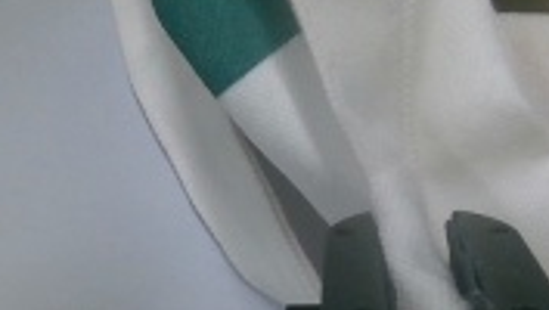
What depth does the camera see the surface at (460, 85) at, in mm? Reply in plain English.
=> From the viewpoint of this photo, the surface at (460, 85) is 103 mm away.
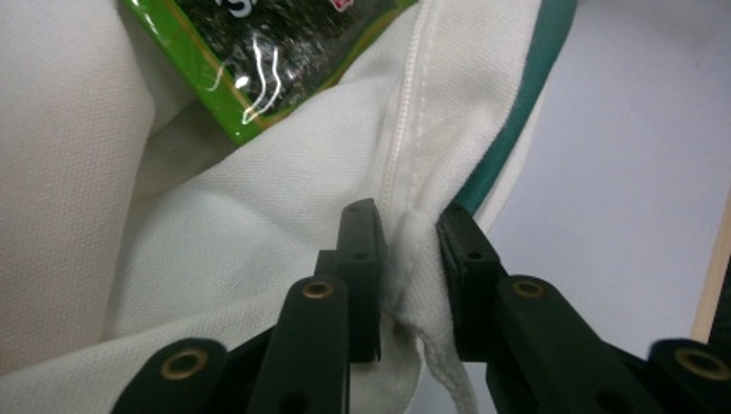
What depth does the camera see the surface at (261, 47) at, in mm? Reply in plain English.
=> From the viewpoint of this photo, the surface at (261, 47) is 122 mm away.
